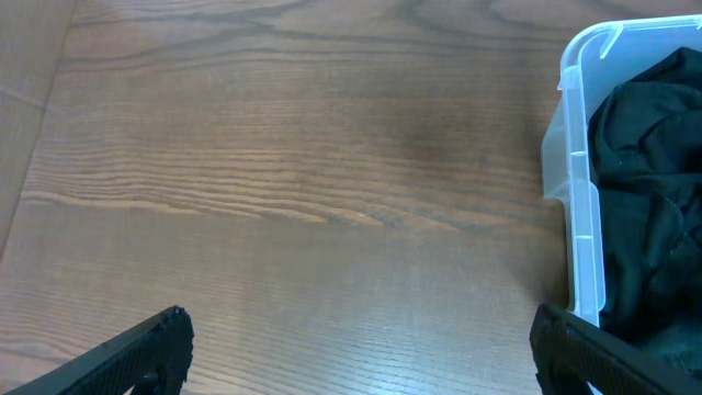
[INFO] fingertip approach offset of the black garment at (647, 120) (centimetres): 18.1
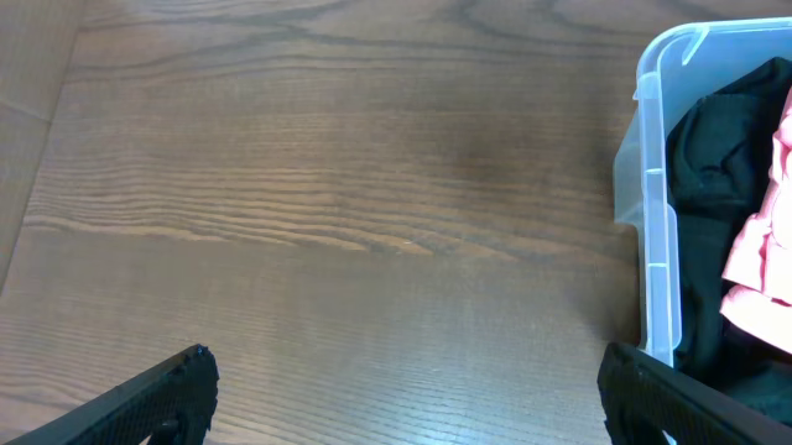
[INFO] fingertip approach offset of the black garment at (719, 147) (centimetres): 17.6
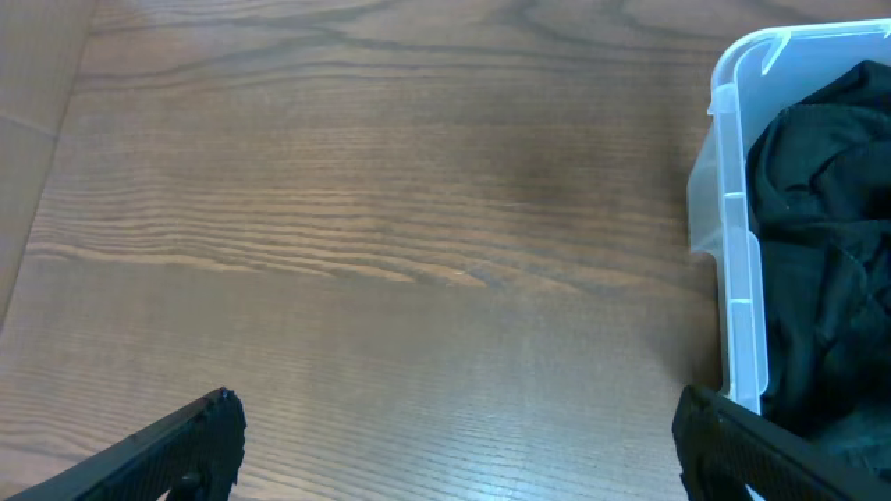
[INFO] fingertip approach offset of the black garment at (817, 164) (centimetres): 17.9
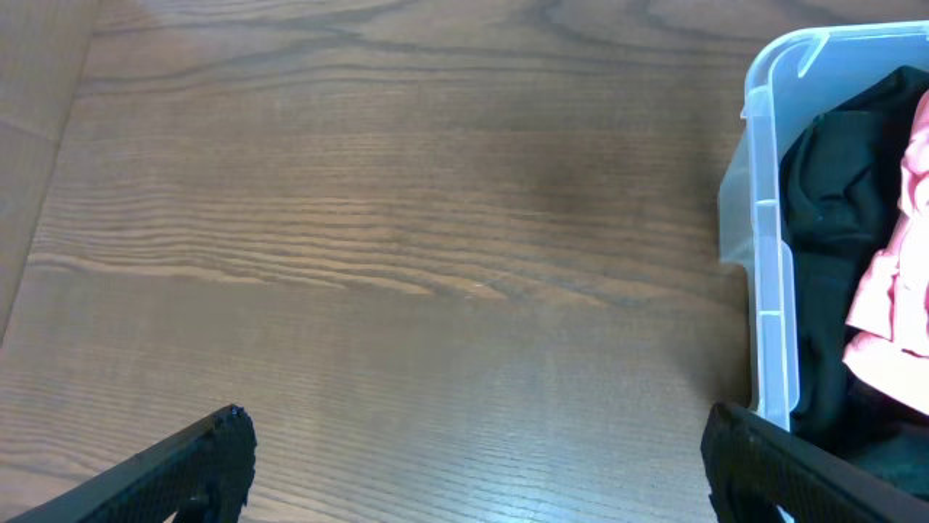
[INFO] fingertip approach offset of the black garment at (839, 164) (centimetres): 17.8
